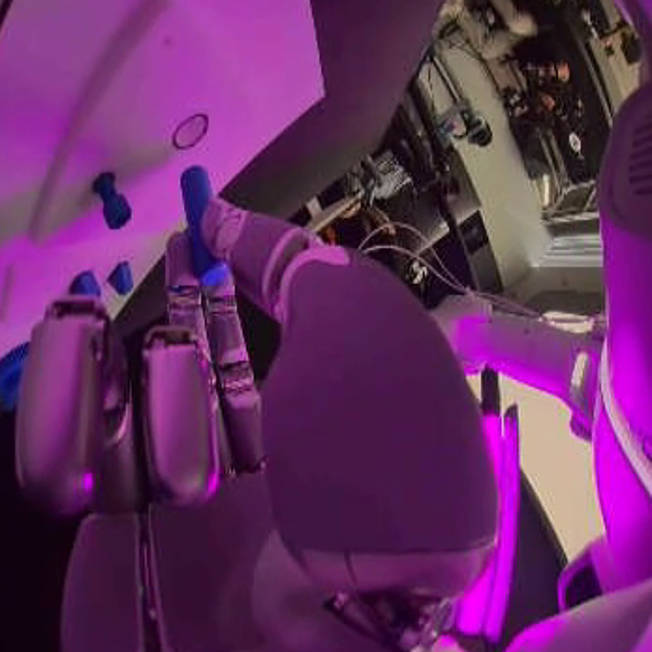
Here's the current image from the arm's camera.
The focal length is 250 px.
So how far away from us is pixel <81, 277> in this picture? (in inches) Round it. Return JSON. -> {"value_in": 5}
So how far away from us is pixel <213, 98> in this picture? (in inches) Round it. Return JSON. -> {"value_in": 4}
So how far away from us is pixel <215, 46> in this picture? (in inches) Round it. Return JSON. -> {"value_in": 3}
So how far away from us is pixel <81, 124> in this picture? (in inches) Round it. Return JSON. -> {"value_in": 2}
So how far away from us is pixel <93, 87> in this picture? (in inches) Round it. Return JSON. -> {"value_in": 2}
